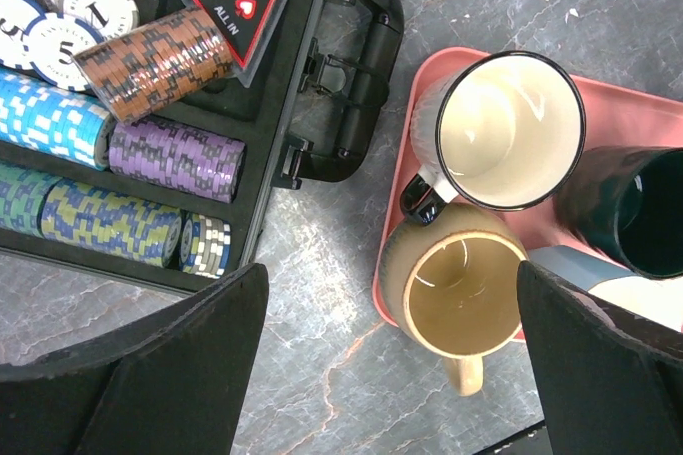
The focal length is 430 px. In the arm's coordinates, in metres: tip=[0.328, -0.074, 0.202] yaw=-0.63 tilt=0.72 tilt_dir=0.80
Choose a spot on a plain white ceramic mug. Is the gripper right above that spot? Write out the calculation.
Plain white ceramic mug: at (499, 117)
Going straight down, the gripper lands at: (363, 197)
Error right in the picture ≈ 0.103 m
Error up in the picture ≈ 0.060 m
Picture right, in the arm's axes = (cos(yaw), sin(yaw)) = (cos(-0.63), sin(-0.63)) = (0.808, -0.589)
Picture up, in the arm's axes = (-sin(yaw), cos(yaw)) = (0.589, 0.808)
Move = error right * picture right + error up * picture up = 0.103 * (0.808, -0.589) + 0.060 * (0.589, 0.808) = (0.119, -0.012) m
Target = tip + move = (0.328, -0.074) + (0.119, -0.012) = (0.447, -0.086) m
Distance to move = sqrt(0.119^2 + (-0.012)^2) = 0.120 m
Lined up (within 0.02 m)? 0.120 >= 0.02, so no
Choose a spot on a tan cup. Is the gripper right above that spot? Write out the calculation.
Tan cup: at (449, 260)
Going straight down, the gripper lands at: (363, 197)
Error right in the picture ≈ 0.067 m
Error up in the picture ≈ -0.051 m
Picture right, in the arm's axes = (cos(yaw), sin(yaw)) = (cos(-0.63), sin(-0.63)) = (0.808, -0.589)
Picture up, in the arm's axes = (-sin(yaw), cos(yaw)) = (0.589, 0.808)
Move = error right * picture right + error up * picture up = 0.067 * (0.808, -0.589) + (-0.051) * (0.589, 0.808) = (0.024, -0.081) m
Target = tip + move = (0.328, -0.074) + (0.024, -0.081) = (0.352, -0.155) m
Distance to move = sqrt(0.024^2 + (-0.081)^2) = 0.084 m
Lined up (within 0.02 m)? 0.084 >= 0.02, so no
